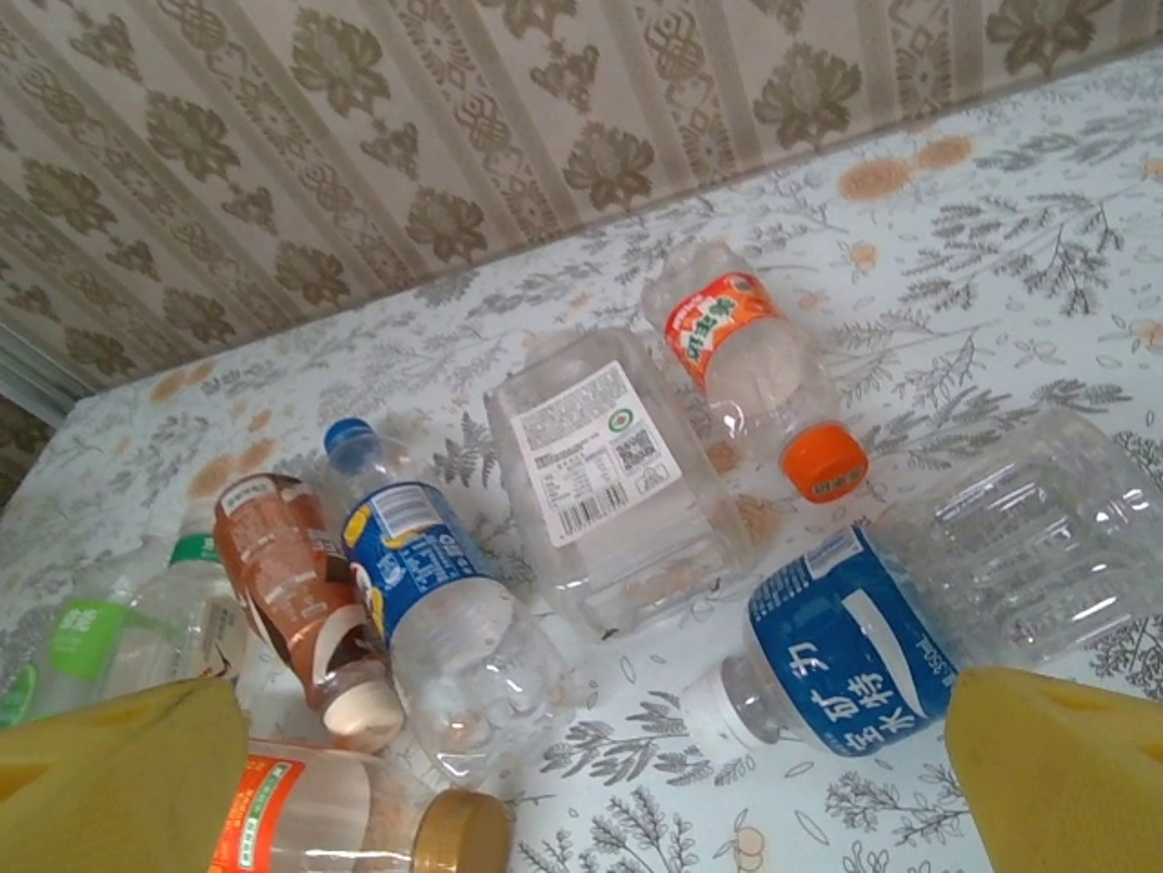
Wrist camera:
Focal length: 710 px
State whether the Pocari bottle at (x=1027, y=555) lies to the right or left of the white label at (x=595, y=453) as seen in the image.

right

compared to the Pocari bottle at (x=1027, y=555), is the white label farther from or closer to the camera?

farther

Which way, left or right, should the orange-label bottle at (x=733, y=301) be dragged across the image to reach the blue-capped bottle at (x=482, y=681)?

left

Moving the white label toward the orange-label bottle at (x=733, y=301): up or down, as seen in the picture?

up

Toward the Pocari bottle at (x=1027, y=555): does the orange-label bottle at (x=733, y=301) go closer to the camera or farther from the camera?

closer

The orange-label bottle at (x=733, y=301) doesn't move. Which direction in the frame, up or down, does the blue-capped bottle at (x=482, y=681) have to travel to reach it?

up

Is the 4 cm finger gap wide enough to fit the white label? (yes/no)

no

